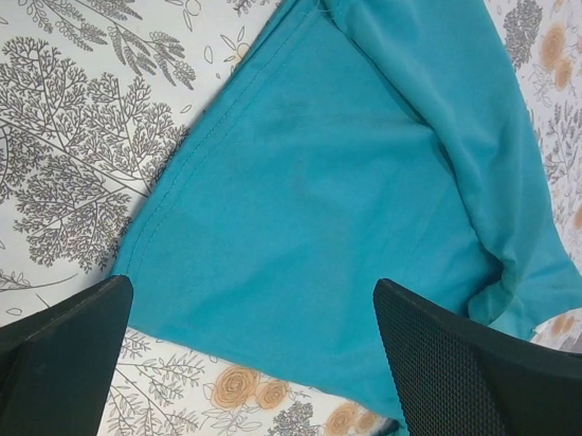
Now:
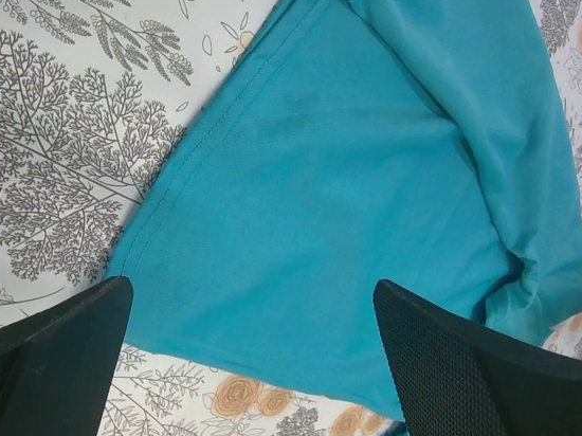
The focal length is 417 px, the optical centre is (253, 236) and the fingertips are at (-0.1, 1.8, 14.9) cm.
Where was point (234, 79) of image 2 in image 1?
[232, 85]
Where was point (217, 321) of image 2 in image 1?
[217, 310]
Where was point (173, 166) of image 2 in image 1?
[177, 163]
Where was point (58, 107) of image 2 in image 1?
[77, 106]
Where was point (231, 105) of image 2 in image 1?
[229, 108]
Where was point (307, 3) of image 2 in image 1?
[296, 19]
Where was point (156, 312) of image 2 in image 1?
[160, 300]
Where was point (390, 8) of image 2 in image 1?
[370, 25]
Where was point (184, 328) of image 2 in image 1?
[186, 317]
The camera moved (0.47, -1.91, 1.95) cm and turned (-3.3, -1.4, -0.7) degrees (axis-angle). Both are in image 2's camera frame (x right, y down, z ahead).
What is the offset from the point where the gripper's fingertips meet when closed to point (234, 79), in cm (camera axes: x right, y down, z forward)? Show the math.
In image 1: (232, 85)
Lens distortion: small
Without the rotation = (232, 85) rotated by (3.3, 1.4, 0.7) degrees = (244, 57)
Shift in y = 57 - 79 = -22 px
Pixels from centre = 57 - 236 = -179 px
Depth = (focal length * move down - pixels from centre * move ahead) / shift = (417 * (-1.91) - (-179) * 1.95) / (-22) = (-796.47 - (-349.05)) / (-22) = -447.42 / (-22) = 20.3 cm
Right of the camera = (x - centre x) * depth / focal length = (234 - 253) * 20.3 / 417 = -0.9 cm
Down from the camera = (y - centre y) * depth / focal length = (79 - 236) * 20.3 / 417 = -7.6 cm
Offset = (right, down, depth) - fingertips = (-0.9, -7.6, 20.3) - (-0.1, 1.8, 14.9) = (-0.8, -9.4, 5.4) cm
Between the fingers? no
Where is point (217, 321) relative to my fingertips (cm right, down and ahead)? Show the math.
In image 1: (217, 310)
Lens distortion: small
Without the rotation = (217, 310) rotated by (3.3, 1.4, 0.7) degrees = (227, 285)
Shift in y = 285 - 321 = -36 px
Pixels from centre = 285 - 236 = 49 px
Depth = (focal length * move down - pixels from centre * move ahead) / shift = (417 * (-1.91) - 49 * 1.95) / (-36) = (-796.47 - 95.55) / (-36) = -892.02 / (-36) = 24.8 cm
Right of the camera = (x - centre x) * depth / focal length = (217 - 253) * 24.8 / 417 = -2.1 cm
Down from the camera = (y - centre y) * depth / focal length = (321 - 236) * 24.8 / 417 = 5.1 cm
Offset = (right, down, depth) - fingertips = (-2.1, 5.1, 24.8) - (-0.1, 1.8, 14.9) = (-2.0, 3.3, 9.9) cm
Between the fingers? no
